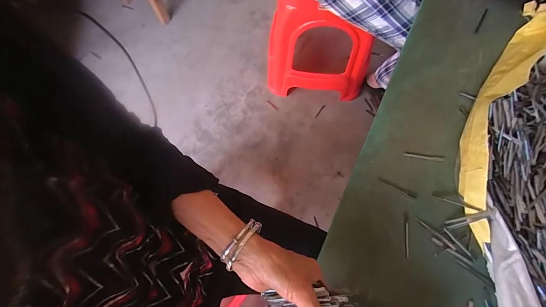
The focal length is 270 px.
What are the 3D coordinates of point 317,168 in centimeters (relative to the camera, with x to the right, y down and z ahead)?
(17.7, 6.0, 109.0)

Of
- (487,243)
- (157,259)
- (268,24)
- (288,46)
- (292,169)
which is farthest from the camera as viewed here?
(268,24)

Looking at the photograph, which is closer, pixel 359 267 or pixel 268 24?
pixel 359 267

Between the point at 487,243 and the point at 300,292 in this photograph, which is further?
the point at 487,243

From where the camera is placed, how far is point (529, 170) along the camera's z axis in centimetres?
43.3

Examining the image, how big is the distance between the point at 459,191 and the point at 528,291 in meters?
0.15

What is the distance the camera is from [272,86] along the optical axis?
45.68 inches

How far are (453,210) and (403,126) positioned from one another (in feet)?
0.52

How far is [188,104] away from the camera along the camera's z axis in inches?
46.71

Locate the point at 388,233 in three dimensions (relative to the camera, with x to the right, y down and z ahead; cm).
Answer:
(18.4, 12.8, 43.6)

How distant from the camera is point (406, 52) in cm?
51.8

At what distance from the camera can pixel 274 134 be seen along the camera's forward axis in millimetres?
1139

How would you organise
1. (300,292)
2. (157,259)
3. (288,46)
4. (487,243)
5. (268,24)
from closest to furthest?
(300,292) → (157,259) → (487,243) → (288,46) → (268,24)

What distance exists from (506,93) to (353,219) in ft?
1.05

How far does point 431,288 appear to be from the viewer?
1.344ft

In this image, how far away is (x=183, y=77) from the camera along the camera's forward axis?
1220mm

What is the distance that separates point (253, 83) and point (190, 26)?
44.7 cm

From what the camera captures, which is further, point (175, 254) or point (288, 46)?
point (288, 46)

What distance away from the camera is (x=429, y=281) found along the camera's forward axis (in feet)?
1.35

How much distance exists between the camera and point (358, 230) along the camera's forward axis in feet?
1.45

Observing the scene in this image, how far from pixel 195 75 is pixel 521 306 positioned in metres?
1.23

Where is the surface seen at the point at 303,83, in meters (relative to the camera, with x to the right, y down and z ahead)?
(0.116, -0.270, 1.049)

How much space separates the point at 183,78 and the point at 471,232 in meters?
1.16
